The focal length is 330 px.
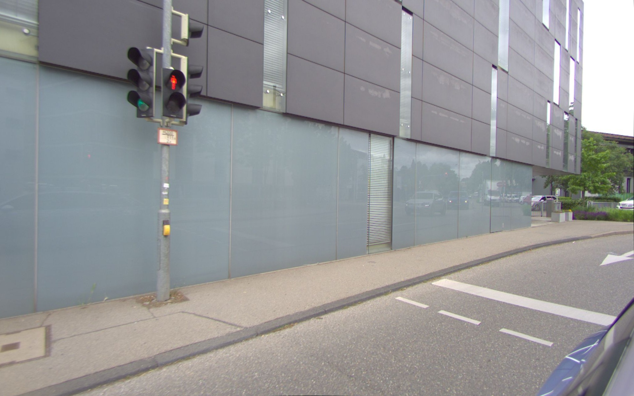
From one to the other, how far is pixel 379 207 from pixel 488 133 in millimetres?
6085

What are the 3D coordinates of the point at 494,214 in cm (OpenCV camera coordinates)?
(680, 75, 1227)

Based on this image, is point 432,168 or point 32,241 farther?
point 432,168

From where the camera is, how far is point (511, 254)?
25.6ft

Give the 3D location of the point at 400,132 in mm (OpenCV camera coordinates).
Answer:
(2220, -1507, 8271)

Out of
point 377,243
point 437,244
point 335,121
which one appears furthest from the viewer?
point 437,244

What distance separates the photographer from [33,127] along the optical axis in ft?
12.8

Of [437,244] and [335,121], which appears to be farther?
[437,244]

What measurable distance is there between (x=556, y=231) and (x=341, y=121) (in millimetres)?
10510

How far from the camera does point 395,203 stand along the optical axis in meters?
8.45

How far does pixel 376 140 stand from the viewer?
8019mm

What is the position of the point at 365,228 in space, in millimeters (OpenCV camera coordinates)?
(1248, 772, 7711)

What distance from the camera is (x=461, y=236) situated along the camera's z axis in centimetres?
1064

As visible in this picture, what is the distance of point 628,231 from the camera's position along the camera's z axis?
12543 millimetres

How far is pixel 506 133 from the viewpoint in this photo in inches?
498

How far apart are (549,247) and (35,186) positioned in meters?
11.0

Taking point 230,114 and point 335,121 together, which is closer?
point 230,114

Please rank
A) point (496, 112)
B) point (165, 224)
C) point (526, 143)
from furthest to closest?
point (526, 143) > point (496, 112) > point (165, 224)

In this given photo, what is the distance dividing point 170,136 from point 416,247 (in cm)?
650

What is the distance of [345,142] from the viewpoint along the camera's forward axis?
7.18m

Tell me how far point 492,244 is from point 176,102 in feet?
28.2

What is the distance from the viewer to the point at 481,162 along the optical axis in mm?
11469

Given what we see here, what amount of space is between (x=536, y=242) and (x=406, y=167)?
447 cm
